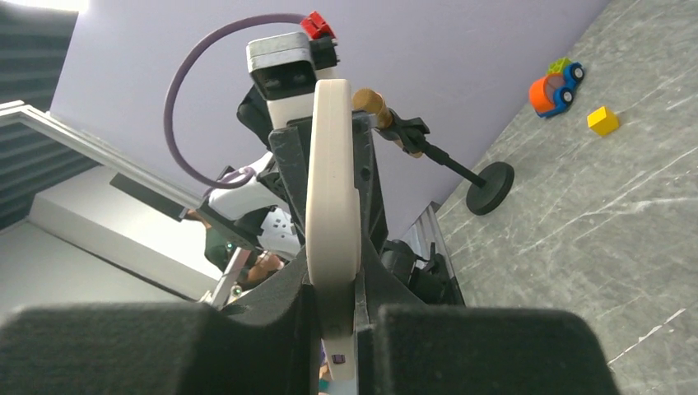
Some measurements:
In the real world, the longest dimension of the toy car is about 90 mm.
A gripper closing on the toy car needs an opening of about 63 mm.
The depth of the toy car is 588 mm.
